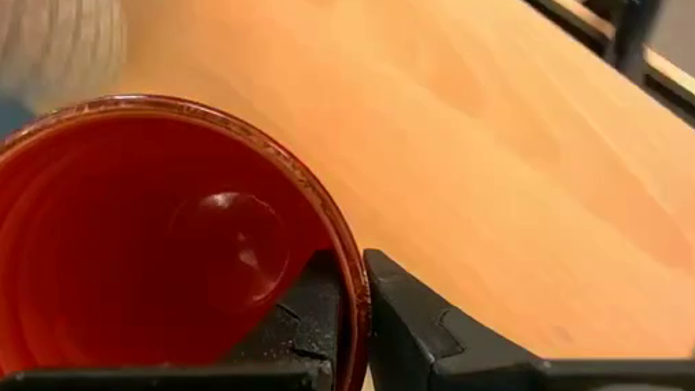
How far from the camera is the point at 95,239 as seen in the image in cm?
11.9

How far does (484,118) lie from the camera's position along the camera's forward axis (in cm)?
24.3

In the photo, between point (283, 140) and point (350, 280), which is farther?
point (283, 140)

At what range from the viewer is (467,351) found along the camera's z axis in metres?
0.06

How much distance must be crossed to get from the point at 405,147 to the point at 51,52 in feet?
0.62

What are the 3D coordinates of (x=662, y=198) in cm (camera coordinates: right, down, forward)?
(16.6, 0.2, 24.6)

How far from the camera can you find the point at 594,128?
24.5 centimetres

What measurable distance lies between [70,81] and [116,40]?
0.03 meters

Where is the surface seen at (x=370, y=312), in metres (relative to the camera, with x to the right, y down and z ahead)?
(0.004, 0.023, 0.086)

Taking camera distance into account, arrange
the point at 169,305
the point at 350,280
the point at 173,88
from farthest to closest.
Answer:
1. the point at 173,88
2. the point at 169,305
3. the point at 350,280

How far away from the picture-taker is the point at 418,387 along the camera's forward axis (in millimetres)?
65

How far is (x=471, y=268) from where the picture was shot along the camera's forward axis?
0.779 ft

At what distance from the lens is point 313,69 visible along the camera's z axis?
0.775 ft

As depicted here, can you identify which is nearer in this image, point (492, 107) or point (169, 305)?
point (169, 305)

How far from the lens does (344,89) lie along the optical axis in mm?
237

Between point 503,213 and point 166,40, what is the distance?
200 mm

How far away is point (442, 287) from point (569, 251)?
0.235 feet

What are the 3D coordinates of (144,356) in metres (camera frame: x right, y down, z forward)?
(-0.058, 0.046, 0.122)

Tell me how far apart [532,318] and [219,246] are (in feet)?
0.58

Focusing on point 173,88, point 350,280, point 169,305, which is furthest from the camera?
point 173,88

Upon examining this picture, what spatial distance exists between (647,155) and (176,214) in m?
0.24

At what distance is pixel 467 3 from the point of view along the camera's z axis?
9.82 inches
